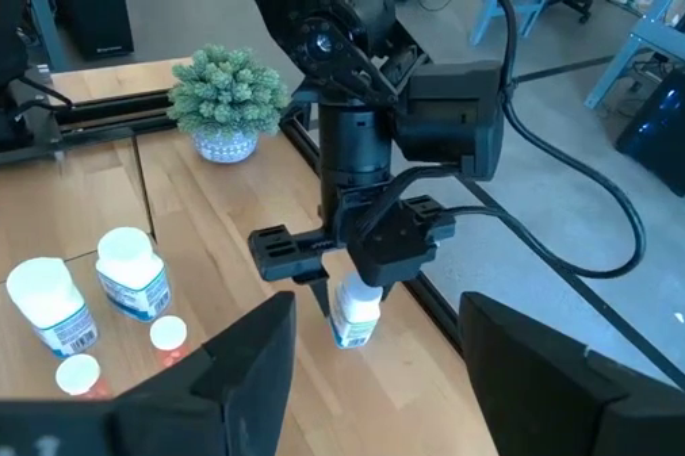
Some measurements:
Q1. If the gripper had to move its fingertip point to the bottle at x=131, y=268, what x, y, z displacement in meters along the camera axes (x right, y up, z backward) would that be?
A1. (-0.174, -0.004, -0.241)

